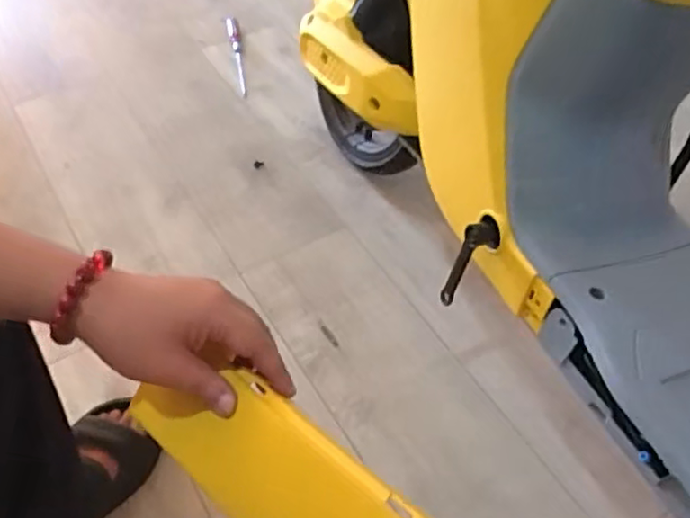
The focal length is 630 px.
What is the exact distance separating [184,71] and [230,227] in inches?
16.62

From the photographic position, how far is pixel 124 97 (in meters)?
1.191

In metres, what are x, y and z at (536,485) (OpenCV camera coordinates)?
(0.235, 0.278, 0.765)

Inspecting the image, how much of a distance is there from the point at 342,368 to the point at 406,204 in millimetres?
325

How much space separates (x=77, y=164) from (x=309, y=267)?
1.621 ft

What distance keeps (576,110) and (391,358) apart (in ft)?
1.362

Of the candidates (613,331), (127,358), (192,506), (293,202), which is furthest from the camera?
(293,202)

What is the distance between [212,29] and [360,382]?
90.4cm

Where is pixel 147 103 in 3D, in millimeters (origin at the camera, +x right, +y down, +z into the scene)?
(-371, -291, 1191)

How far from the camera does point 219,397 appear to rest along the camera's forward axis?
0.390 metres

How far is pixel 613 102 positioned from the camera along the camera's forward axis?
0.637 metres

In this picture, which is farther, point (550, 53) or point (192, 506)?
point (192, 506)

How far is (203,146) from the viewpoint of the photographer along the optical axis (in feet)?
3.784

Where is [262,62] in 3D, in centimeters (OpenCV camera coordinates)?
(-17.3, -40.8, 132.7)

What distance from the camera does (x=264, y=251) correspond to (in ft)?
3.274

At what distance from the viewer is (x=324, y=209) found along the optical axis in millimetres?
1040

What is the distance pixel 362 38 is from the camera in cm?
85.1

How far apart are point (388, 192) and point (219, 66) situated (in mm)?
485

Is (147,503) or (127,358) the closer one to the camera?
(127,358)

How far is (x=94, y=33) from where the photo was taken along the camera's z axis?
1.353m

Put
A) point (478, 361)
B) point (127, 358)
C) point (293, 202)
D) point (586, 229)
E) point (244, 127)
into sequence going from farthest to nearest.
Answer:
1. point (244, 127)
2. point (293, 202)
3. point (478, 361)
4. point (586, 229)
5. point (127, 358)

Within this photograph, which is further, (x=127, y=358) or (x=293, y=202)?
(x=293, y=202)

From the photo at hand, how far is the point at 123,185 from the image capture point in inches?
43.51
